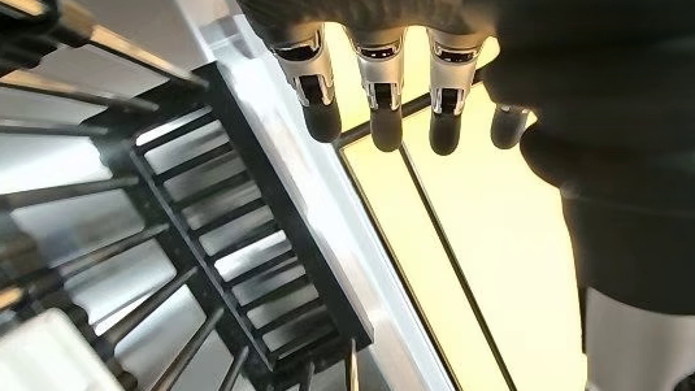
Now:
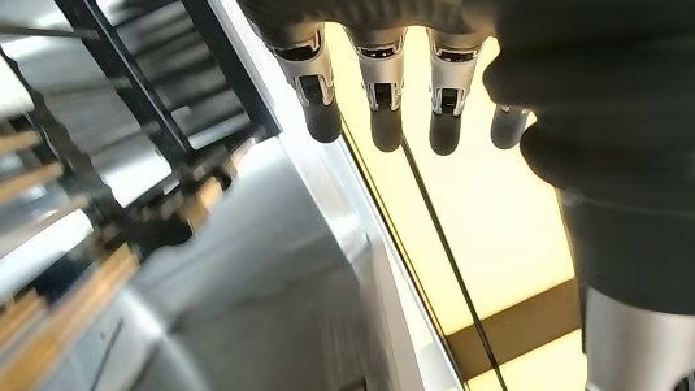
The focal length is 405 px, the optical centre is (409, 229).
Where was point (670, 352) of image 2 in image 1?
on the gripper
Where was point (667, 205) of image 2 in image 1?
on the gripper
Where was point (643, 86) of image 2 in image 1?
on the gripper
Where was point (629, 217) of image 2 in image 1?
on the gripper
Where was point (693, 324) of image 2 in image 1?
on the gripper
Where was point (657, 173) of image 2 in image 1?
on the gripper
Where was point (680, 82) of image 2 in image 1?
on the gripper
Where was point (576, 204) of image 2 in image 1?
on the gripper
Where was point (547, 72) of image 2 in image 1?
on the gripper
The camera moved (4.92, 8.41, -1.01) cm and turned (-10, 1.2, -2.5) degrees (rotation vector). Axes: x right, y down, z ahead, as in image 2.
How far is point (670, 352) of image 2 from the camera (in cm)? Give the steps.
Same point in image 1: it moves with the camera, so can't triangulate
Estimated depth ≈ 6.6 cm
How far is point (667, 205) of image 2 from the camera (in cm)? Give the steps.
Same point in image 1: it moves with the camera, so can't triangulate
Estimated depth ≈ 5.4 cm
